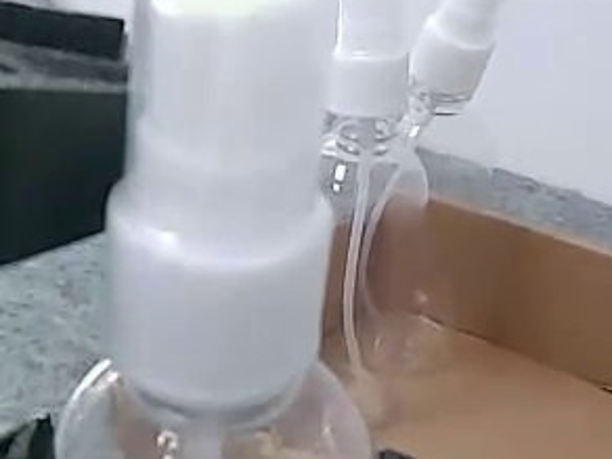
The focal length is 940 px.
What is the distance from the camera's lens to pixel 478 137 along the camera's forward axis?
1.715ft

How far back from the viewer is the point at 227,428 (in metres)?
0.107

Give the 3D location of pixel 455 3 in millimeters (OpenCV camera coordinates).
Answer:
(44, -68, 294)

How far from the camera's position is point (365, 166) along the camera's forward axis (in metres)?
0.302

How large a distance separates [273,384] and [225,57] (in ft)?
0.125

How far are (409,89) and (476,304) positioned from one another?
0.102m

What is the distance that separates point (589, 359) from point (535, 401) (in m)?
0.027

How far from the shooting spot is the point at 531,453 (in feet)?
1.039

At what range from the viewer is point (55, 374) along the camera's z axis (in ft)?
1.066

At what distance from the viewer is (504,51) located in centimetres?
49.7

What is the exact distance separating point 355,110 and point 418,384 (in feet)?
0.358

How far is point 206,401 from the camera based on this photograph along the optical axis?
102 mm

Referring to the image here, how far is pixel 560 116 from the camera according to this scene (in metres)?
0.491

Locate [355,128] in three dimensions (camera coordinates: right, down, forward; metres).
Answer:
(0.015, -0.030, 0.291)

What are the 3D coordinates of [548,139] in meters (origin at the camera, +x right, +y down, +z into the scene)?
(0.122, -0.045, 0.500)

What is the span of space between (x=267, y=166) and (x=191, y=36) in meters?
0.015

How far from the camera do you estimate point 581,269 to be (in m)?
0.340

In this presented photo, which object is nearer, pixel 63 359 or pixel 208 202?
pixel 208 202

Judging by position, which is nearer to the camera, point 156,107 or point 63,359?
point 156,107

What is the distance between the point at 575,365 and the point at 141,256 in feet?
0.938
